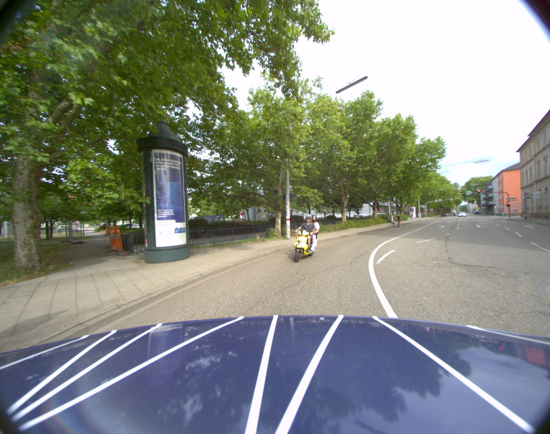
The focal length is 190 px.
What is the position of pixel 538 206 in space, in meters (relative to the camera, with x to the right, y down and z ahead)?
(40.64, -1.96, 29.89)

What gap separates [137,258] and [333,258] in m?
8.74

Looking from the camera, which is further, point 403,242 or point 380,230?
point 380,230

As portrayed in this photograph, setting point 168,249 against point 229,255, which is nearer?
point 168,249

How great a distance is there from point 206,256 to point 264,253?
8.24ft

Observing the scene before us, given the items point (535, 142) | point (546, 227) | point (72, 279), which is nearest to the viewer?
point (72, 279)

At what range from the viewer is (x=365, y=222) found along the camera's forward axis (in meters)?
26.2

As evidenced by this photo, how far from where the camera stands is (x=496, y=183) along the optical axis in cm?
6035

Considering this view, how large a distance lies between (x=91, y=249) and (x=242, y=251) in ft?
35.2

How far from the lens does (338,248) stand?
10563 millimetres

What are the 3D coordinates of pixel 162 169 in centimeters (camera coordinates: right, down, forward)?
(-393, -170, 666)

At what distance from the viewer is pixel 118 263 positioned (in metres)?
7.79

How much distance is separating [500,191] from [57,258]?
8900 cm

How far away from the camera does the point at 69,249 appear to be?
522 inches

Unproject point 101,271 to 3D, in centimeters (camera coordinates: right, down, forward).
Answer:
(-591, 176, 656)

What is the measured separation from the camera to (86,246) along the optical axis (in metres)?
14.4

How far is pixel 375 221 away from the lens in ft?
96.5

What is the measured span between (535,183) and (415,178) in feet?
65.0

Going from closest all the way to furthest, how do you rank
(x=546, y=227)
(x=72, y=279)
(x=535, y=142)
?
(x=72, y=279), (x=546, y=227), (x=535, y=142)

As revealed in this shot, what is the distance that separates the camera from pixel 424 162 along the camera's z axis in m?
28.5

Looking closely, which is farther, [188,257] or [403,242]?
[403,242]

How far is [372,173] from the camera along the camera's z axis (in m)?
22.7

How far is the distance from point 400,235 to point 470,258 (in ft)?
30.5
